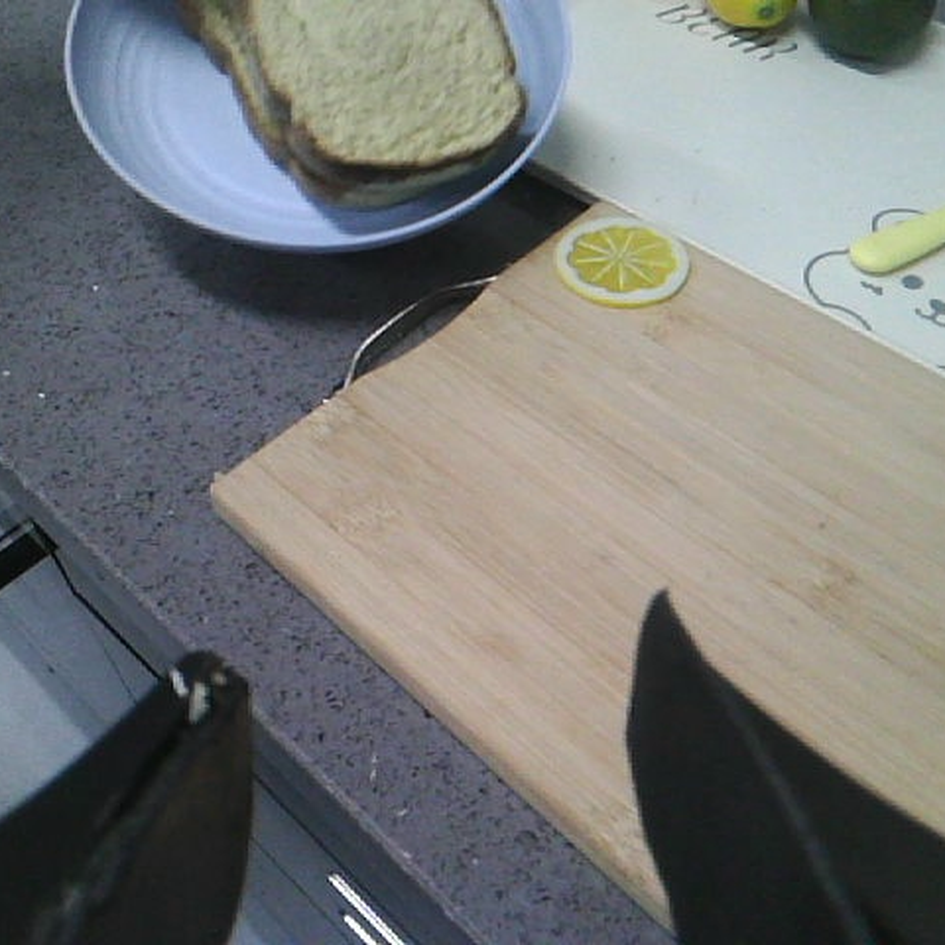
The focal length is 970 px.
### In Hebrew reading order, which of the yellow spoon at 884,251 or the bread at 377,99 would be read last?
the bread

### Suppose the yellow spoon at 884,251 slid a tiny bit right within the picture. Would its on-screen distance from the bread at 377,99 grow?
yes

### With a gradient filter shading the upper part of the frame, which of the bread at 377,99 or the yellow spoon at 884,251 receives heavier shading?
the bread

